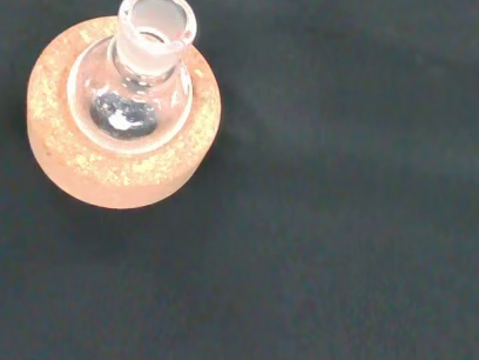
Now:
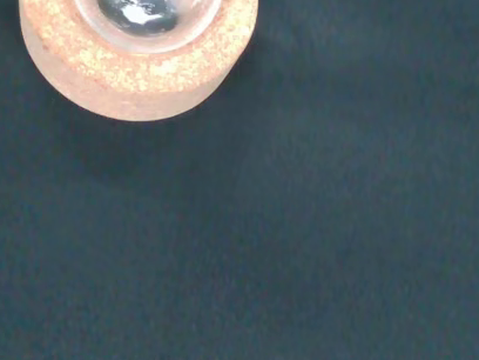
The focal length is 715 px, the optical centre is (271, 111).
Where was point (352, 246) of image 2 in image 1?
[305, 309]
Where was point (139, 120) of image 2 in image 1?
[125, 208]
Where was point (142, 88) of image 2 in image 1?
[126, 184]
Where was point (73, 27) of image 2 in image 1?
[71, 137]
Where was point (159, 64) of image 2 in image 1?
[139, 163]
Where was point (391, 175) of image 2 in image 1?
[337, 248]
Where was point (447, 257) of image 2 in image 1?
[386, 317]
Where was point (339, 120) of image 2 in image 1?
[293, 202]
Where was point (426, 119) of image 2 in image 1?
[367, 198]
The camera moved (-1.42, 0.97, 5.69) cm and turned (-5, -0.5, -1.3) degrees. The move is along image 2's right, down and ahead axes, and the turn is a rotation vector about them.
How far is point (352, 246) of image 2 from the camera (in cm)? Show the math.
Same point in image 1: (305, 309)
Lens distortion: small
With the camera's turn undone = (305, 309) rotated by (5, 0.5, 1.3) degrees = (307, 244)
Disparity in x = 307 - 352 = -45 px
Pixels from centre = 307 - 271 = 36 px
Depth = (focal length · move right - pixels from centre · move ahead) / disparity = (715 · (-1.42) - 36 · 5.69) / (-45) = (-1015.3 - 204.84) / (-45) = -1220.14 / (-45) = 27.1 cm
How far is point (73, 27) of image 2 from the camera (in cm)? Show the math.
Same point in image 1: (71, 137)
Lens distortion: small
With the camera's turn undone = (71, 137) rotated by (5, 0.5, 1.3) degrees = (78, 70)
Disparity in y = 70 - 27 = 43 px
Pixels from centre = 70 - 111 = -41 px
Depth = (focal length · move down - pixels from centre · move ahead) / disparity = (715 · 0.97 - (-41) · 5.69) / 43 = (693.55 - (-233.29)) / 43 = 926.84 / 43 = 21.6 cm
